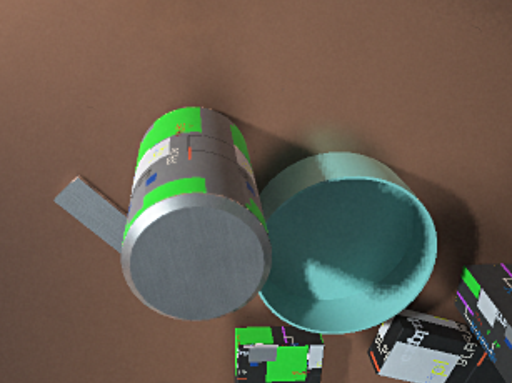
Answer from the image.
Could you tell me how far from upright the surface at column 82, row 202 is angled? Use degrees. roughly 90°
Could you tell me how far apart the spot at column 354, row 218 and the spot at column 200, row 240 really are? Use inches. roughly 6.5 in
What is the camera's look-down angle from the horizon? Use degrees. roughly 63°
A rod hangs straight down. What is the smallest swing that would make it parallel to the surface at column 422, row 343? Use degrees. roughly 89°
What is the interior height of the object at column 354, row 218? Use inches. roughly 1.3 in
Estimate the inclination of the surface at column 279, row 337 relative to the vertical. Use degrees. roughly 0°
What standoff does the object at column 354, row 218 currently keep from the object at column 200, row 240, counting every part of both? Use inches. roughly 0.6 in
